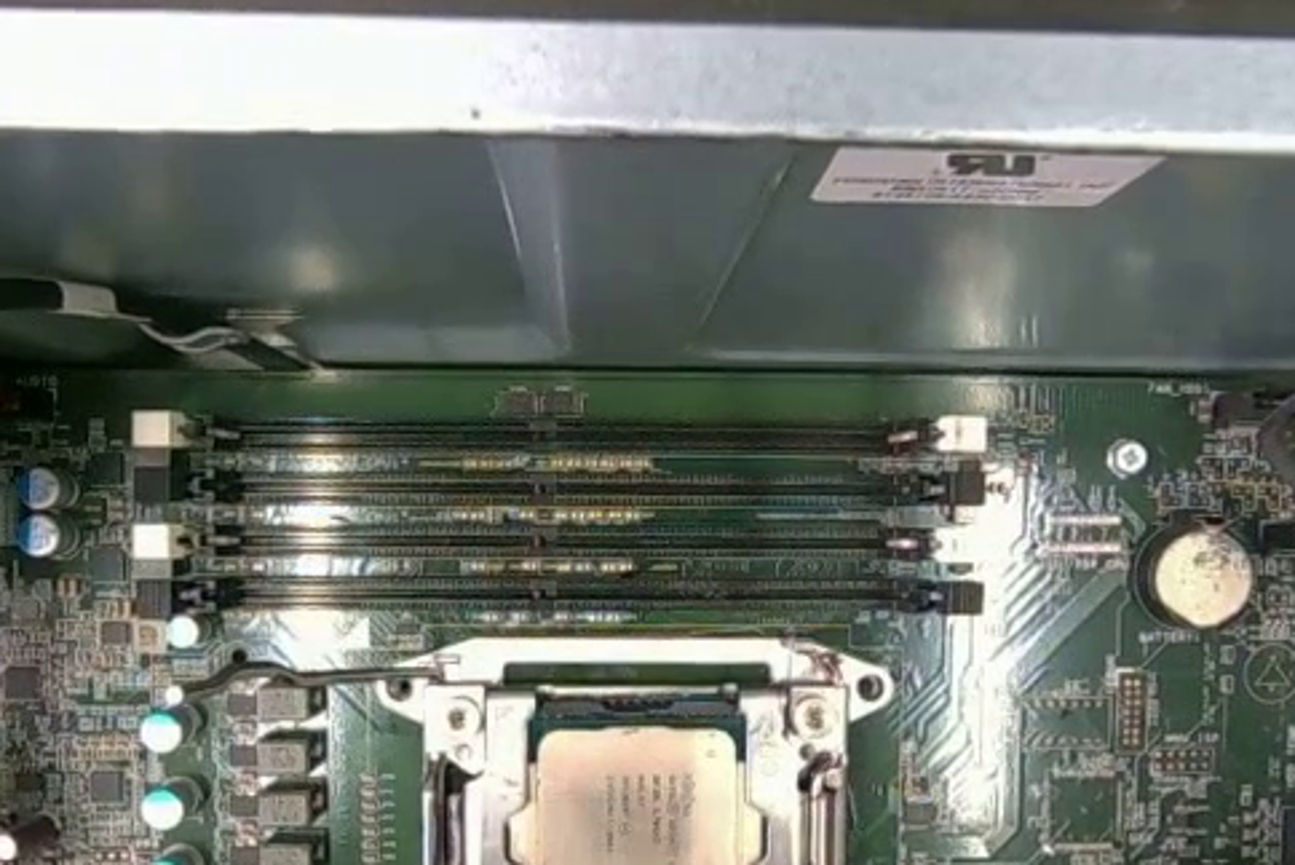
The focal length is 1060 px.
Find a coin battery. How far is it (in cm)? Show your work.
Position in the image: (1191, 574)
Edges: (1135, 577), (1253, 577)
Apparent span = 1253 - 1135 = 118 px
Actual span ~ 2.4 cm
Depth = focal length * actual span / apparent span = 1060 * 2.4 / 118 = 21.6 cm
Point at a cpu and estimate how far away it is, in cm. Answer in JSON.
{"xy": [635, 836], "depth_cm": 20.8}
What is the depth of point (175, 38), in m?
0.061
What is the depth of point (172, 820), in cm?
20.5
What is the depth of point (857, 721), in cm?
21.7
